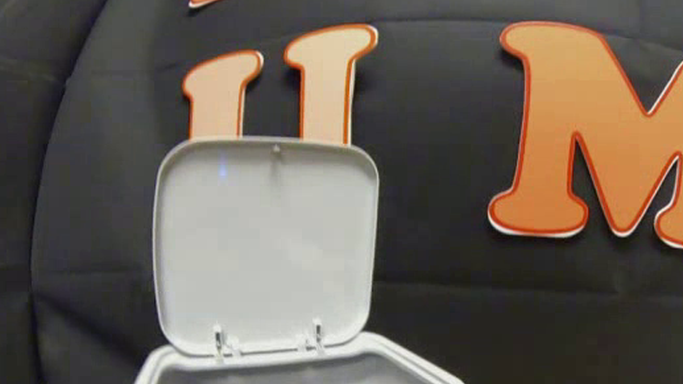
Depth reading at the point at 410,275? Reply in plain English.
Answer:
The camera is 57.5cm from the point at 410,275.
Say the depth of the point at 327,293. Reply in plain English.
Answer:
The camera is 45.5cm from the point at 327,293.
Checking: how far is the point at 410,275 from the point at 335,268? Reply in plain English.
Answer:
roughly 16.1cm
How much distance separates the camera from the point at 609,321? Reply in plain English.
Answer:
Depth: 47.4cm.
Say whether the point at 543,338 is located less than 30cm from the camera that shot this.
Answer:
no
